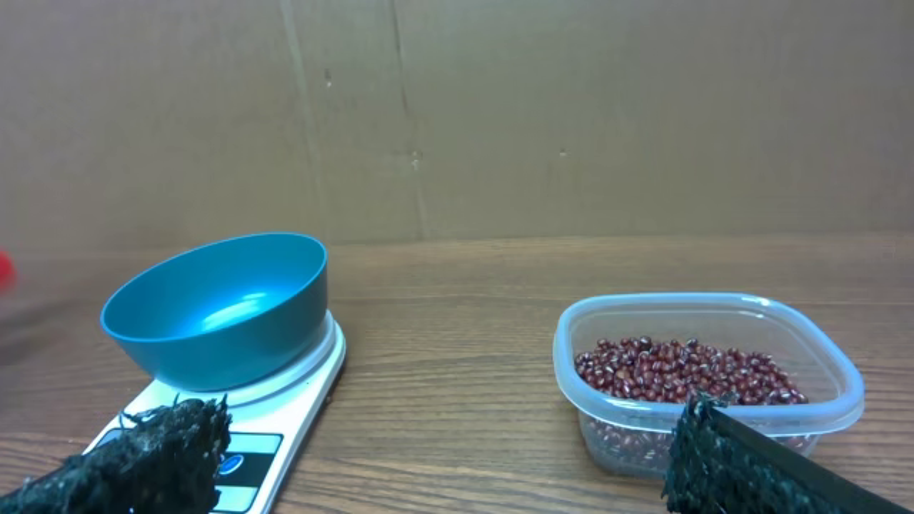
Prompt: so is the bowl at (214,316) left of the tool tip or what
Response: Yes

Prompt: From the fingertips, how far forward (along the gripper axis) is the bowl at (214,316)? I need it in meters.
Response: 0.289 m

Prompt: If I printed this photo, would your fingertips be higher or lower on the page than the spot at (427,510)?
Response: Higher

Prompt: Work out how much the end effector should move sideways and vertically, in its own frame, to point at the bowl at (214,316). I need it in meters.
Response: 0.221 m to the left and 0.157 m down

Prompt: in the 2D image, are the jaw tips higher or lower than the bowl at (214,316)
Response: Lower

